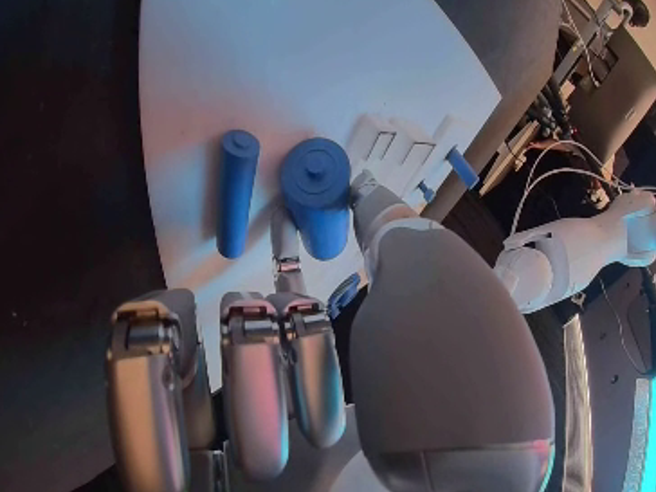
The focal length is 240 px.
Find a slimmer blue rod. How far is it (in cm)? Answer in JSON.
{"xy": [236, 190], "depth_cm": 8.3}
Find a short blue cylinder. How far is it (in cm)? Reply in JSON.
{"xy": [318, 188], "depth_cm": 11.5}
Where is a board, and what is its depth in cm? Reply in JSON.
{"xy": [300, 36], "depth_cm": 7.1}
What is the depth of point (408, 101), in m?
0.14
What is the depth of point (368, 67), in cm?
10.3
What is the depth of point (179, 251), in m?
0.10
